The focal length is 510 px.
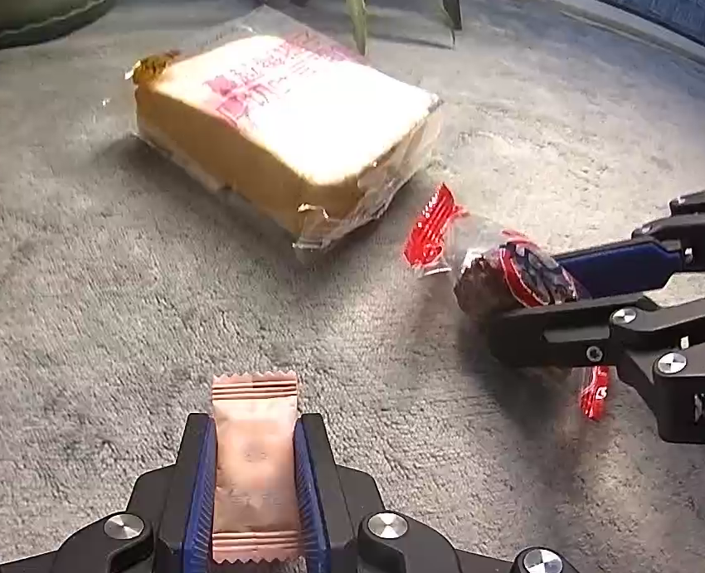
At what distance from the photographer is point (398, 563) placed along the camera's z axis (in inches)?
2.82

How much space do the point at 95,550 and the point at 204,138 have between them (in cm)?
15.4

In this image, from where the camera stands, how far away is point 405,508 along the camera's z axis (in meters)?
0.133

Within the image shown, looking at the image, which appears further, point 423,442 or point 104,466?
point 423,442

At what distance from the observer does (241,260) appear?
0.581 feet

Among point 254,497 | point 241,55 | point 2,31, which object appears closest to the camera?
point 254,497

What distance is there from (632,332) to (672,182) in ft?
0.827

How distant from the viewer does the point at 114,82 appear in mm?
241

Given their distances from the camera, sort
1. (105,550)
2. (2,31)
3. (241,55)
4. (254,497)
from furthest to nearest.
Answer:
(2,31) → (241,55) → (254,497) → (105,550)

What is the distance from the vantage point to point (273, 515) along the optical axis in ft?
0.352

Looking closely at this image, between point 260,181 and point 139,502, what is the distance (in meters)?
0.126

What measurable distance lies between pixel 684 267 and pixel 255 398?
0.145 m

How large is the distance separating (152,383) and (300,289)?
60 millimetres

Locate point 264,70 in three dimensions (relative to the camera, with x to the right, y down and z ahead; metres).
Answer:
(-0.033, -0.089, 0.195)

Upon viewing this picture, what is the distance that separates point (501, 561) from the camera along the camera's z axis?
0.244 ft

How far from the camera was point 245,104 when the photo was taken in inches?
7.16

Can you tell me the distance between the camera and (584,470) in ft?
0.496

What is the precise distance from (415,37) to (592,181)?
0.550 feet

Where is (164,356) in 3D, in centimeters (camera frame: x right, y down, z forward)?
(-5.7, 2.1, 14.7)

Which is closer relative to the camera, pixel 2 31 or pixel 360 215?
pixel 360 215

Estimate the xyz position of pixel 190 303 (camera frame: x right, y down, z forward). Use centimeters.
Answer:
(-5.3, 0.6, 16.2)

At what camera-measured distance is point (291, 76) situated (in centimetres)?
19.5

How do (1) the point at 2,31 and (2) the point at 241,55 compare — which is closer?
(2) the point at 241,55
